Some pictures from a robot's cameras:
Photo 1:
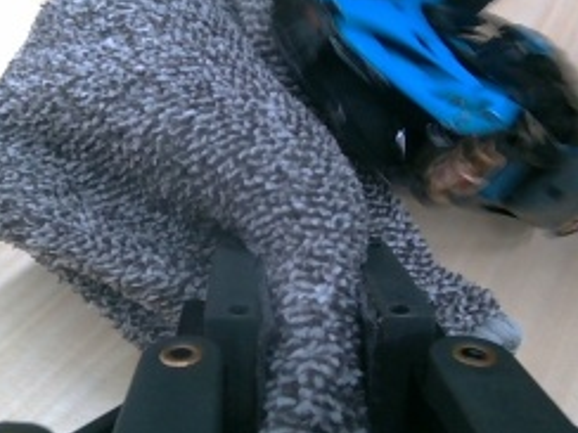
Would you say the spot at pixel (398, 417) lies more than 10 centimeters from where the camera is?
no
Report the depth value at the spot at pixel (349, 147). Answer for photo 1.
Around 11.7 centimeters.
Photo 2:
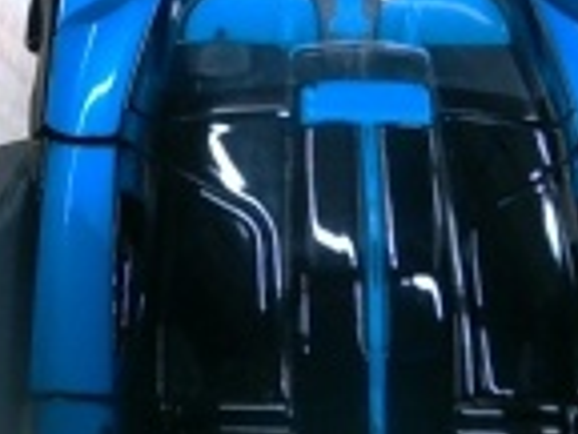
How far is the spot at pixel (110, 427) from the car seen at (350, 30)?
My estimate is 4.0 centimeters.
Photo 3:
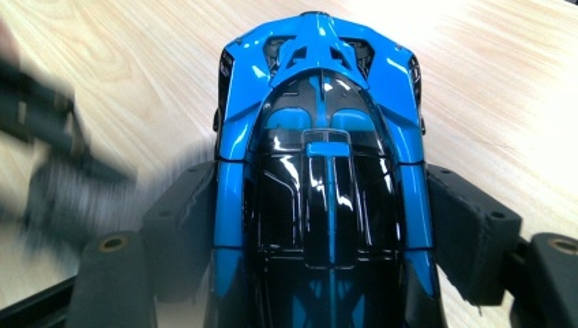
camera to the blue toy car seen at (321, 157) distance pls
That's 7.6 centimeters.
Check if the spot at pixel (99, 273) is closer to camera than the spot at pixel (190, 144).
yes
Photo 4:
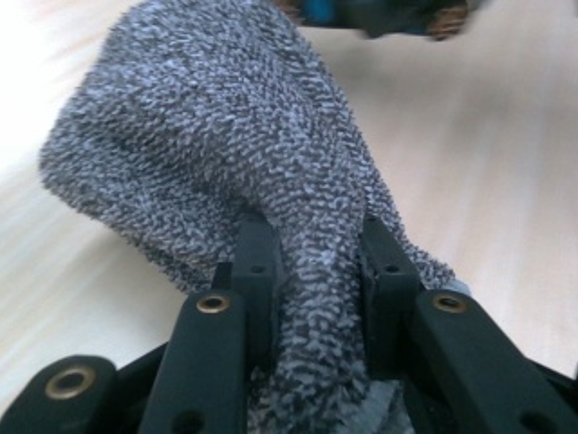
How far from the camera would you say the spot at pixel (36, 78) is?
I'd say 19.8 centimeters.
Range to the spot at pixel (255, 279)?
Roughly 7.3 centimeters from the viewpoint.
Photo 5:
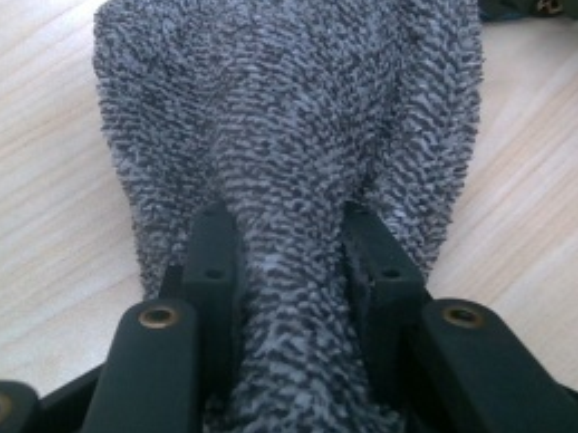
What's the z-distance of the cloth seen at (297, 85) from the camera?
The cloth seen at (297, 85) sits about 9.6 centimeters away.
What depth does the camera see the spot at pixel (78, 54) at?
17.1 centimeters or so.
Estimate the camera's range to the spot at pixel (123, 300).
Approximately 13.6 centimeters.
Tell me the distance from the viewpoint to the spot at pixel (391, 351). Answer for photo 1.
Looks like 7.4 centimeters.
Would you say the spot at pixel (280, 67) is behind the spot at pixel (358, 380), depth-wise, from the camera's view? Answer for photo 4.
yes
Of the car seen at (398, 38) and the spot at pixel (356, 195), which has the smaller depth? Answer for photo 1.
The spot at pixel (356, 195).
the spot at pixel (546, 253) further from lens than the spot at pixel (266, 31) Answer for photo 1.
yes
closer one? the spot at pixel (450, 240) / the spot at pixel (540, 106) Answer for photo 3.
Going with the spot at pixel (450, 240).
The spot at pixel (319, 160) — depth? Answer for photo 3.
The depth is 7.5 centimeters.
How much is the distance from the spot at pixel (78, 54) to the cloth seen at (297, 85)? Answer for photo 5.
About 11.5 centimeters, straight-line.
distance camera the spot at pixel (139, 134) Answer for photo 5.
It's 10.3 centimeters away.
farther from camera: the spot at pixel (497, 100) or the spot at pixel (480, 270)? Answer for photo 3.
The spot at pixel (497, 100) is deeper.
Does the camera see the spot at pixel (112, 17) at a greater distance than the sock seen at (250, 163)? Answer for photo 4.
yes
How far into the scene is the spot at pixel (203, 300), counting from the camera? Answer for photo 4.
The camera is 7.0 centimeters from the spot at pixel (203, 300).
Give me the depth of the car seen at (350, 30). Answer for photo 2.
I'd say 7.8 centimeters.
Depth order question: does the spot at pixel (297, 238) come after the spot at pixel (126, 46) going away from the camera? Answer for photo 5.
no
